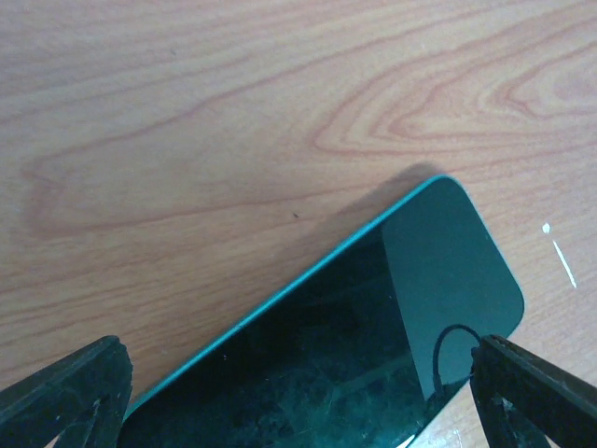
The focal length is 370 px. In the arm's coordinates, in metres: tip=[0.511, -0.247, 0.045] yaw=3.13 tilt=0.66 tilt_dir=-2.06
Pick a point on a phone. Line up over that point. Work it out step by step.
Phone: at (326, 366)
Going straight down, the gripper lands at: (278, 345)
Gap right in the picture ≈ 0.016 m
Gap up in the picture ≈ -0.008 m
Picture right, in the arm's axes = (cos(yaw), sin(yaw)) = (cos(3.13), sin(3.13)) = (-1.000, 0.012)
Picture up, in the arm's axes = (-sin(yaw), cos(yaw)) = (-0.012, -1.000)
Move = gap right · picture right + gap up · picture up = 0.016 · (-1.000, 0.012) + (-0.008) · (-0.012, -1.000) = (-0.016, 0.008) m
Goal = tip + move = (0.511, -0.247) + (-0.016, 0.008) = (0.495, -0.239) m
Distance to move = √((-0.016)² + 0.008²) = 0.018 m
Lined up to begin with (within 0.02 m)? 0.018 < 0.02, so yes
